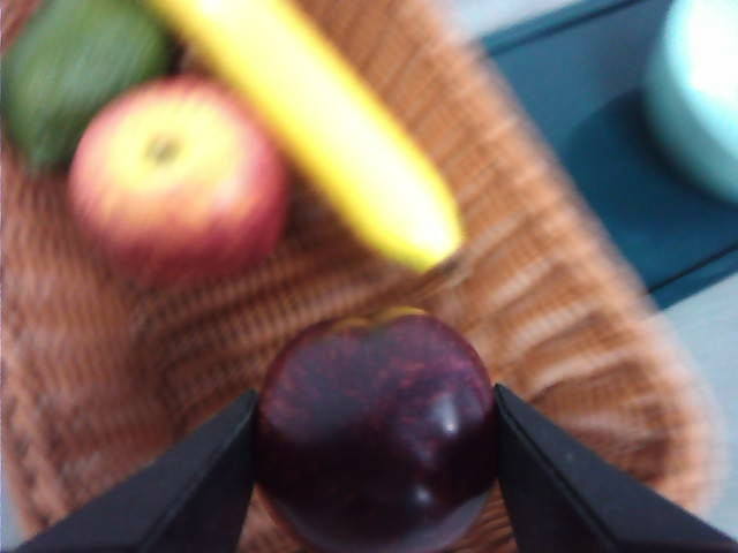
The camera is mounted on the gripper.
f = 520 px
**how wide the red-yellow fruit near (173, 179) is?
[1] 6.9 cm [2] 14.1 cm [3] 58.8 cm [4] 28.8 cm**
1

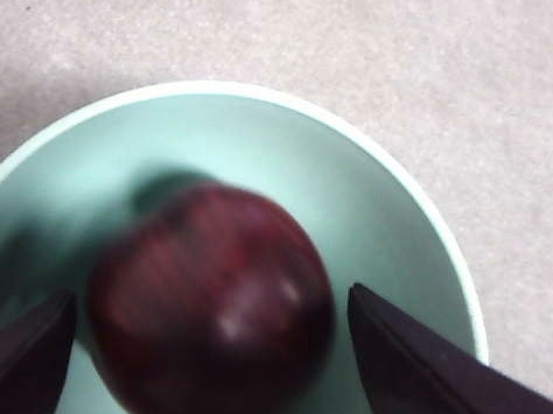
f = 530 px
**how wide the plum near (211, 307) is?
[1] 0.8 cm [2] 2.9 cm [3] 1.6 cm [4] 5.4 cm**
4

